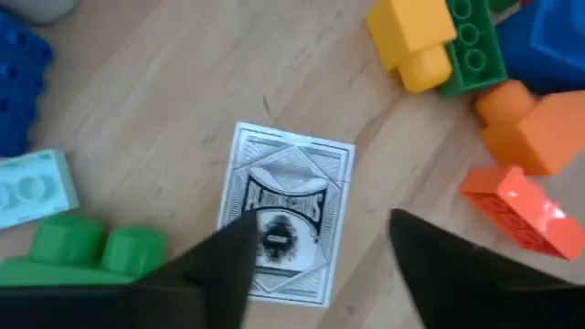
Prompt: Would moving the orange brick seen at x=506, y=196 leftward in the camera view bring it horizontally closer to the green brick seen at x=78, y=255?
Response: Yes

Prompt: Would a coin placed midway between the orange brick seen at x=506, y=196 and the green brick seen at x=78, y=255 be on the left of the green brick seen at x=78, y=255 in the photo?
Response: No

